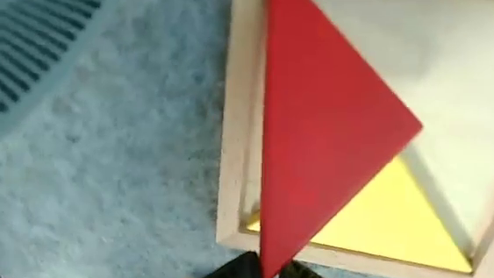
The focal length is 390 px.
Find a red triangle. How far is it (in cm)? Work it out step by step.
Pixel: (336, 124)
Endpoints: (263, 131), (412, 136)
Span in pixels = sqrt((412 - 263)^2 + (136 - 131)^2) = 149 px
True span ≈ 4.4 cm
Distance from the camera = focal length * true span / span in pixels = 390 * 4.4 / 149 = 11.5 cm
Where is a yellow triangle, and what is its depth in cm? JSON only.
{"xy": [389, 221], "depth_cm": 16.7}
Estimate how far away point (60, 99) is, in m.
0.156
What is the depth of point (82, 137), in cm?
16.3
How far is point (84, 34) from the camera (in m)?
0.093
